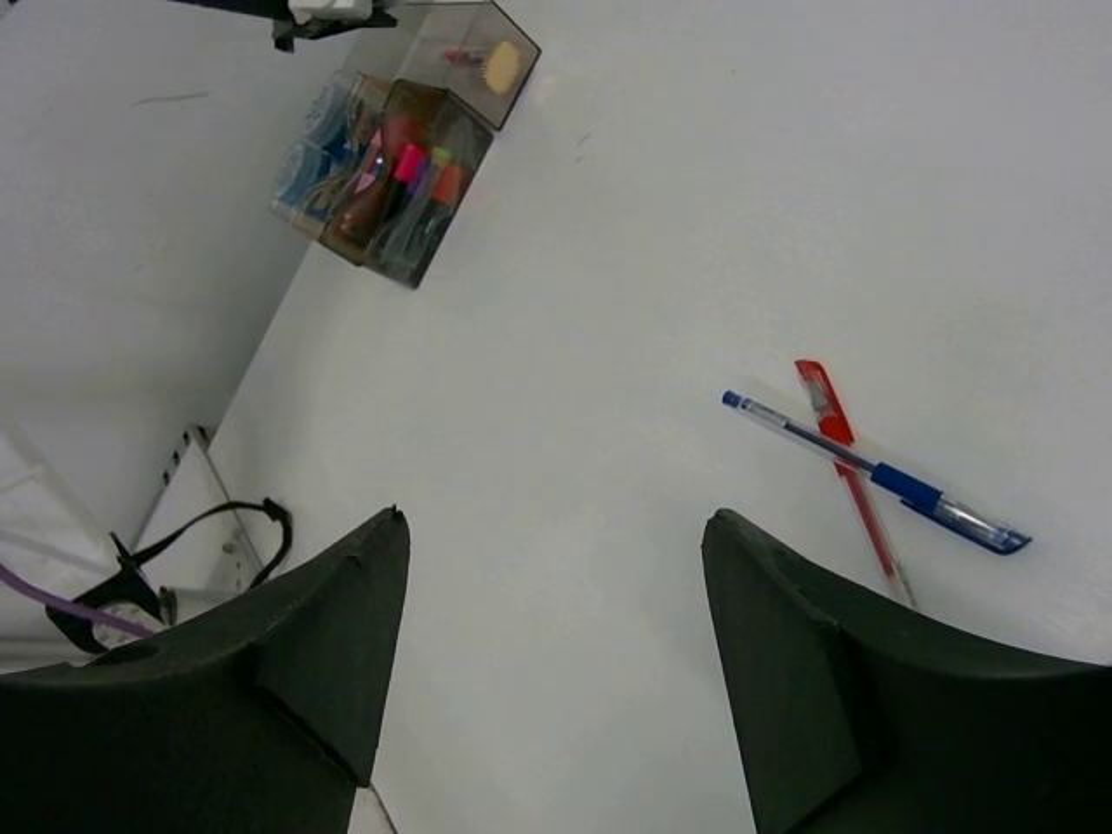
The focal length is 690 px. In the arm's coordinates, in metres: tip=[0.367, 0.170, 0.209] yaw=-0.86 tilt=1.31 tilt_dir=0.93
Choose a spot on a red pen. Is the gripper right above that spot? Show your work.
Red pen: pixel (827, 409)
Spot straight below the gripper: (870, 610)
Offset right in the picture ≈ -0.002 m
Offset up in the picture ≈ 0.097 m
Picture right, in the arm's axes = (cos(yaw), sin(yaw)) = (cos(-0.86), sin(-0.86)) = (0.652, -0.758)
Picture up, in the arm's axes = (-sin(yaw), cos(yaw)) = (0.758, 0.652)
Move = offset right * picture right + offset up * picture up = -0.002 * (0.652, -0.758) + 0.097 * (0.758, 0.652) = (0.072, 0.065) m
Target = tip + move = (0.367, 0.170) + (0.072, 0.065) = (0.439, 0.235) m
Distance to move = sqrt(0.072^2 + 0.065^2) = 0.097 m
Lined up (within 0.02 m)? 0.097 >= 0.02, so no
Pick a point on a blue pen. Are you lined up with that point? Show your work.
Blue pen: pixel (921, 496)
Spot straight below the gripper: (870, 610)
Offset right in the picture ≈ 0.033 m
Offset up in the picture ≈ 0.044 m
Picture right, in the arm's axes = (cos(yaw), sin(yaw)) = (cos(-0.86), sin(-0.86)) = (0.652, -0.758)
Picture up, in the arm's axes = (-sin(yaw), cos(yaw)) = (0.758, 0.652)
Move = offset right * picture right + offset up * picture up = 0.033 * (0.652, -0.758) + 0.044 * (0.758, 0.652) = (0.055, 0.004) m
Target = tip + move = (0.367, 0.170) + (0.055, 0.004) = (0.422, 0.174) m
Distance to move = sqrt(0.055^2 + 0.004^2) = 0.055 m
Lined up (within 0.02 m)? 0.055 >= 0.02, so no
